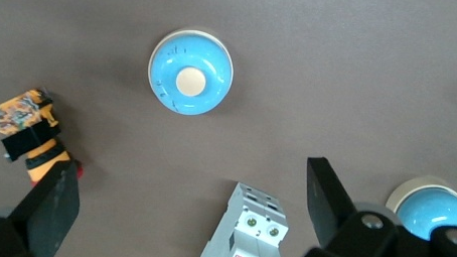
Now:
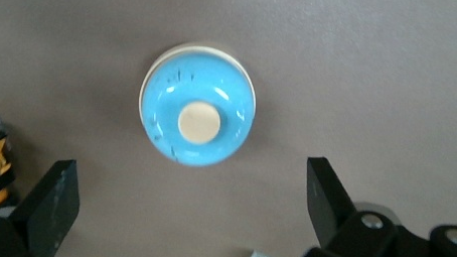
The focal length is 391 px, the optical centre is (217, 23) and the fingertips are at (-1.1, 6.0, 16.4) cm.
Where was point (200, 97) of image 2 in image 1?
[191, 64]
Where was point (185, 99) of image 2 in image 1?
[180, 66]
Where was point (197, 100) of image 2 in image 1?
[189, 66]
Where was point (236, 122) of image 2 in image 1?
[217, 83]
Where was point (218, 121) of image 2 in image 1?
[204, 80]
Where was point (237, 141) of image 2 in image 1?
[219, 97]
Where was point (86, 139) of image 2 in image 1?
[110, 102]
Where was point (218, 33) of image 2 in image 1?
[204, 20]
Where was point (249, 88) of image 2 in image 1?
[227, 58]
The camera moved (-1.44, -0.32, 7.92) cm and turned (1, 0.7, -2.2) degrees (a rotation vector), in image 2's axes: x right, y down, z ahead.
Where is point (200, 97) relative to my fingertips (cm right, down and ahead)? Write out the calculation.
In image 1: (191, 64)
Lens distortion: small
Corrected for the turn = (191, 64) rotated by (-1, -0.7, 2.2) degrees = (184, 70)
Shift in y = 70 - 97 = -27 px
Pixels from centre = 70 - 23 = 47 px
Depth = (focal length * move down - pixels from centre * move ahead) / shift = (391 * (-0.32) - 47 * 7.92) / (-27) = (-125.12 - 372.24) / (-27) = -497.36 / (-27) = 18.4 cm
Right of the camera = (x - centre x) * depth / focal length = (200 - 217) * 18.4 / 391 = -0.8 cm
Down from the camera = (y - centre y) * depth / focal length = (97 - 23) * 18.4 / 391 = 3.5 cm
Offset = (right, down, depth) - fingertips = (-0.8, 3.5, 18.4) - (-1.1, 6.0, 16.4) = (0.3, -2.5, 2.0) cm
Would closing now pinch that exact spot? no
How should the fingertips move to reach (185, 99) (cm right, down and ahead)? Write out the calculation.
In image 1: (180, 66)
Lens distortion: small
Corrected for the turn = (180, 66) rotated by (-1, -0.7, 2.2) degrees = (173, 71)
Shift in y = 71 - 99 = -28 px
Pixels from centre = 71 - 23 = 48 px
Depth = (focal length * move down - pixels from centre * move ahead) / shift = (391 * (-0.32) - 48 * 7.92) / (-28) = (-125.12 - 380.16) / (-28) = -505.28 / (-28) = 18.0 cm
Right of the camera = (x - centre x) * depth / focal length = (185 - 217) * 18.0 / 391 = -1.5 cm
Down from the camera = (y - centre y) * depth / focal length = (99 - 23) * 18.0 / 391 = 3.5 cm
Offset = (right, down, depth) - fingertips = (-1.5, 3.5, 18.0) - (-1.1, 6.0, 16.4) = (-0.4, -2.5, 1.6) cm
Would closing now pinch that exact spot? no
